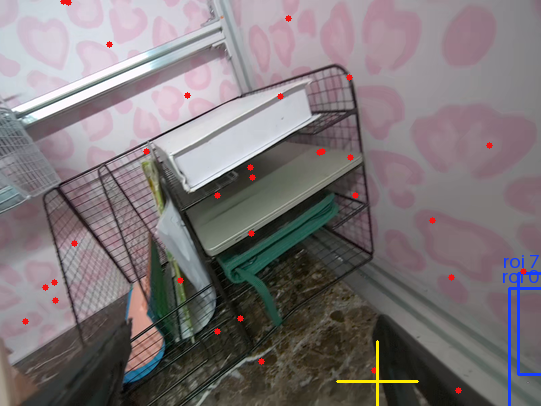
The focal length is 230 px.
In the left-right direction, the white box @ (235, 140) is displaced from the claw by 1.2 cm to the left.
